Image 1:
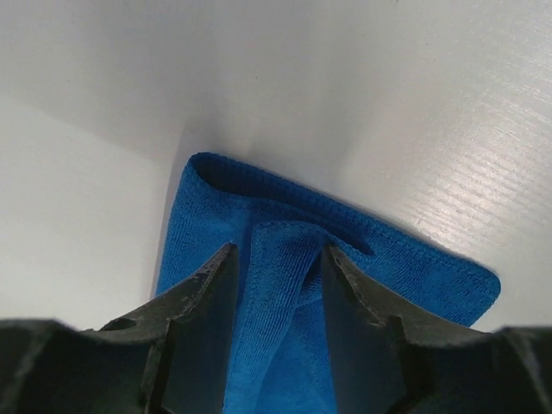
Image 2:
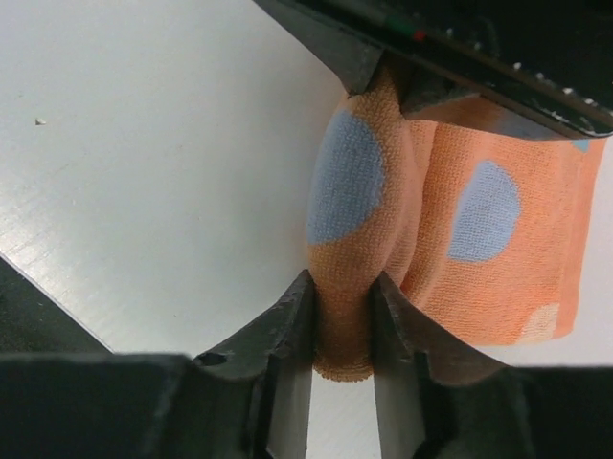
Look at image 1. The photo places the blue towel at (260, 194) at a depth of 158 mm.
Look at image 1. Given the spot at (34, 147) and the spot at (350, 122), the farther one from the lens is the spot at (34, 147).
